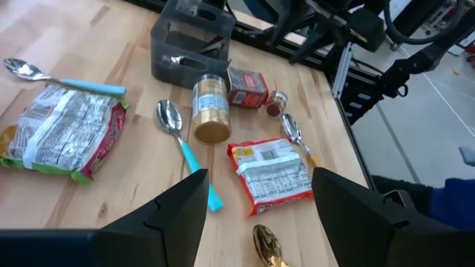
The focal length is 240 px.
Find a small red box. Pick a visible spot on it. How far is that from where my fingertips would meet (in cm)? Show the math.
Where the fingertips would meet: pixel (261, 177), depth ≈ 11.0 cm
Small red box: pixel (248, 95), depth ≈ 45.4 cm
Forward = object depth - fingertip depth = 45.4 - 11.0 = 34.4 cm
Right of the fingertips ≈ 0.6 cm
Down from the fingertips ≈ -9.5 cm
Total distance = sqrt(forward^2 + right^2 + down^2) = sqrt(34.4^2 + 0.6^2 + (-9.5)^2) = 35.7 cm
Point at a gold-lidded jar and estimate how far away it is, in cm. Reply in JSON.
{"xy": [210, 119], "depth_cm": 34.9}
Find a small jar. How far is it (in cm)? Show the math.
Position in the image: (276, 104)
Edges: (271, 116), (281, 91)
Size in the image = sqrt((281 - 271)^2 + (116 - 91)^2) = 27 px
Real size ≈ 5.3 cm
Distance from the camera = focal length * real size / size in the image = 240 * 5.3 / 27 = 47.1 cm
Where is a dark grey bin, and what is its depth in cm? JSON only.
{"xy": [183, 32], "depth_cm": 54.9}
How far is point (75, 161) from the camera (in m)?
0.262
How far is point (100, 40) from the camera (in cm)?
44.0
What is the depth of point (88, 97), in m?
0.320
